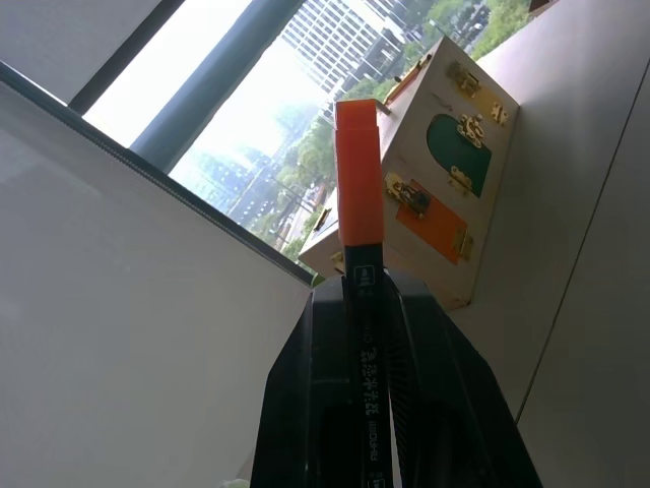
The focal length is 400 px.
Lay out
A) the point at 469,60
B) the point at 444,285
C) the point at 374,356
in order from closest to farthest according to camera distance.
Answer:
the point at 374,356 → the point at 444,285 → the point at 469,60

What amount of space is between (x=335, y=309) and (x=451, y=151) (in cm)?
29.5

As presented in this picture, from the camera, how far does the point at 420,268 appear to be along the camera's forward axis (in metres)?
0.28

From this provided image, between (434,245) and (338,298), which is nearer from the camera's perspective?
(338,298)

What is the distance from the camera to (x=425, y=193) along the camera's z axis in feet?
1.01

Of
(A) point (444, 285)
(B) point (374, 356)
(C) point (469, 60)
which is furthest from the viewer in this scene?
(C) point (469, 60)

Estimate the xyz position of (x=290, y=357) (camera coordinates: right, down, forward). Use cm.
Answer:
(-0.6, 1.9, 6.9)

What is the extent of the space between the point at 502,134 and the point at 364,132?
0.34 m

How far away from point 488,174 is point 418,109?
0.08 metres

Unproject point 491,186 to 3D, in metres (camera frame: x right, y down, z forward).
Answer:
(0.143, -0.051, 0.344)

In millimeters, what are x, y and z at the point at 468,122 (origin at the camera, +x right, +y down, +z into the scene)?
(130, -112, 361)

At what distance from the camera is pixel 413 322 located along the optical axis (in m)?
0.07

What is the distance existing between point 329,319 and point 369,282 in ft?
0.05

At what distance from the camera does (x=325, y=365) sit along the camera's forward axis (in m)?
0.07

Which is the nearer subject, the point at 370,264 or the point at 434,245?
the point at 370,264

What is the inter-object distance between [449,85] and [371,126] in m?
0.32

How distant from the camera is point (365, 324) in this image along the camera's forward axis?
3.34 inches

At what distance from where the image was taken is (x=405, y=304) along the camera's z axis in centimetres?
7.7

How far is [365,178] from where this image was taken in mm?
90

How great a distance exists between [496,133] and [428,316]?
1.163ft

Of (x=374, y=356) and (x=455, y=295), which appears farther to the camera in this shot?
(x=455, y=295)

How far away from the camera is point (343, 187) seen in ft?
0.30

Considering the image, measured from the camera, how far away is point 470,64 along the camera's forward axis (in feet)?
1.28
